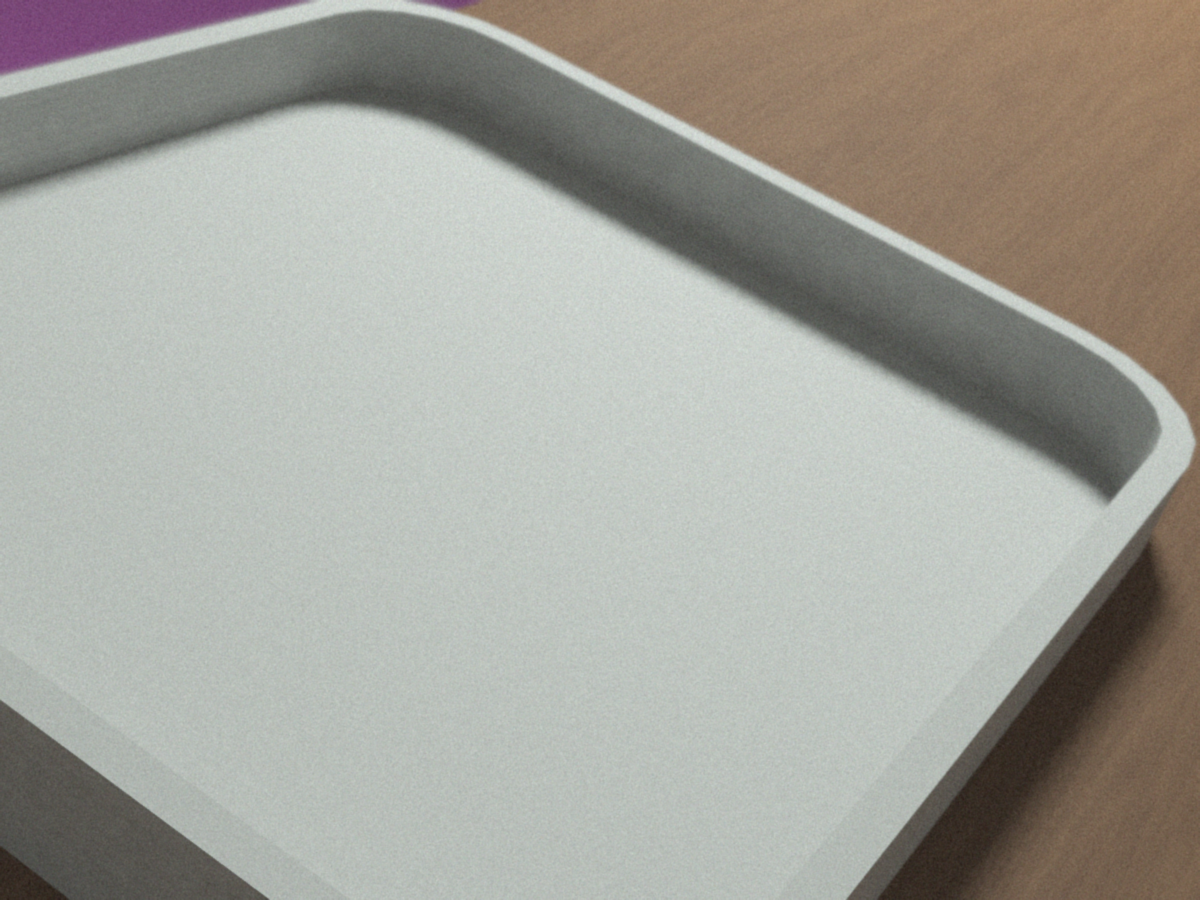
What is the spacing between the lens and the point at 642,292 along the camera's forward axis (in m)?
0.43

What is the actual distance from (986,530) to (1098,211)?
0.21 m

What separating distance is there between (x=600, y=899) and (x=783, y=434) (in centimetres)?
14.6

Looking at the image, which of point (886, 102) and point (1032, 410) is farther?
point (886, 102)

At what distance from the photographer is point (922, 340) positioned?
0.44m

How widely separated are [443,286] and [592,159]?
0.271 ft

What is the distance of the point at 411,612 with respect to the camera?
313 mm

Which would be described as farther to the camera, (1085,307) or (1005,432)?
(1085,307)

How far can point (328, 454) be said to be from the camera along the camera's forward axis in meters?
0.34

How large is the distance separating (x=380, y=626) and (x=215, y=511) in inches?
1.45

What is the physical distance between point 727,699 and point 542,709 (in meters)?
0.03

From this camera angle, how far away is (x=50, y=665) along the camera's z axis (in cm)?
27.9

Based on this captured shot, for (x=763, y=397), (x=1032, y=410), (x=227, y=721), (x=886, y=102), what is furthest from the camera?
(x=886, y=102)

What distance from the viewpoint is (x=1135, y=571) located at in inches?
15.56

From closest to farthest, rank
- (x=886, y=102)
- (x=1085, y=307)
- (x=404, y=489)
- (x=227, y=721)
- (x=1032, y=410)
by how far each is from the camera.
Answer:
(x=227, y=721), (x=404, y=489), (x=1032, y=410), (x=1085, y=307), (x=886, y=102)

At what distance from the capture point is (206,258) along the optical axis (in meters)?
0.39

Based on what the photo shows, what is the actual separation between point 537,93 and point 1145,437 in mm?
172

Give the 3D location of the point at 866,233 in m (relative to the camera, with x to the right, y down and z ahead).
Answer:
(0.062, -0.050, 0.441)

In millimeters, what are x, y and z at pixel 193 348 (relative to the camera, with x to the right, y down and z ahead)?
(-77, -19, 360)

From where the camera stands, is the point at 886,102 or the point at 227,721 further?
the point at 886,102

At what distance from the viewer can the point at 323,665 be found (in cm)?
29.6

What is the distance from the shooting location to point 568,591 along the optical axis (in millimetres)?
330

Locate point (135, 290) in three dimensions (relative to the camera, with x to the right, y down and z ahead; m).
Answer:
(-0.091, -0.031, 0.371)
